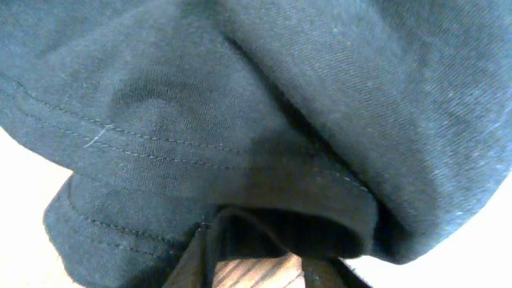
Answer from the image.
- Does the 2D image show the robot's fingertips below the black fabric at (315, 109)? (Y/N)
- Y
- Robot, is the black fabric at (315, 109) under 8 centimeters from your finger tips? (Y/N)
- Y
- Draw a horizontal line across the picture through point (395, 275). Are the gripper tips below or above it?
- above
